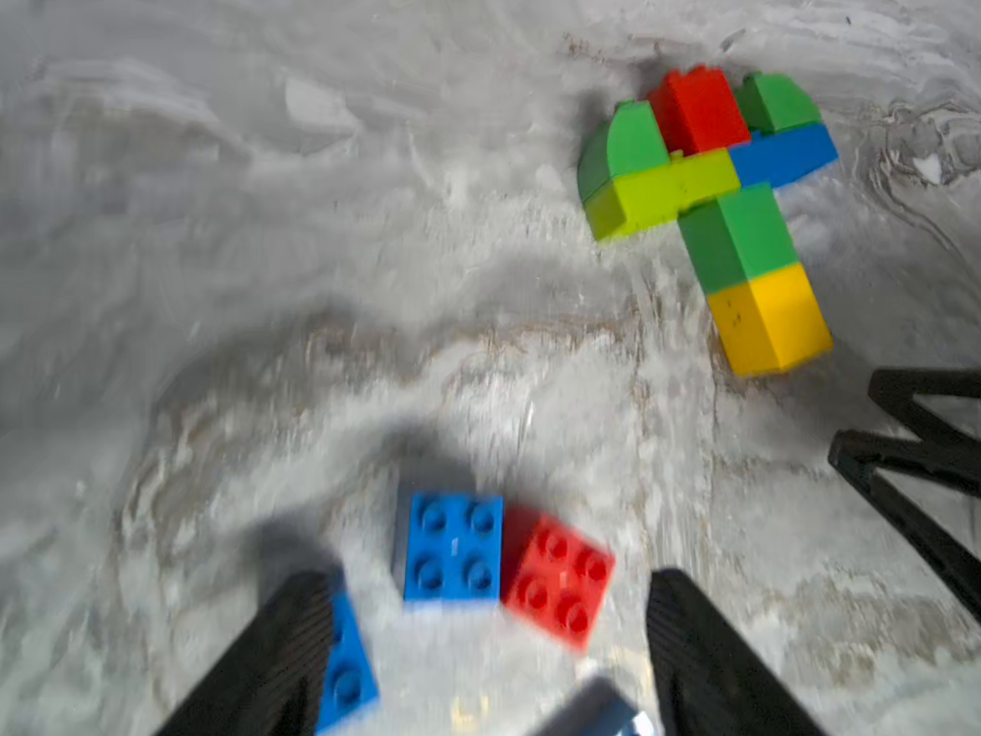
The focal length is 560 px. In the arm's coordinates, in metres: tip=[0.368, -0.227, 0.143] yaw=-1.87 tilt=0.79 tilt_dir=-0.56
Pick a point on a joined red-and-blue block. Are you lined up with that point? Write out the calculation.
Joined red-and-blue block: at (452, 539)
Where the gripper would land if lowered vertically: (419, 540)
Gap right in the picture ≈ 0.011 m
Gap up in the picture ≈ -0.001 m
Picture right, in the arm's axes = (cos(yaw), sin(yaw)) = (cos(-1.87), sin(-1.87)) = (-0.295, -0.956)
Picture up, in the arm's axes = (-sin(yaw), cos(yaw)) = (0.956, -0.295)
Move = gap right × picture right + gap up × picture up = 0.011 × (-0.295, -0.956) + (-0.001) × (0.956, -0.295) = (-0.004, -0.010) m
Target = tip + move = (0.368, -0.227) + (-0.004, -0.010) = (0.364, -0.237) m
Distance to move = √((-0.004)² + (-0.010)²) = 0.011 m
Lined up (within 0.02 m)? 0.011 < 0.02, so yes
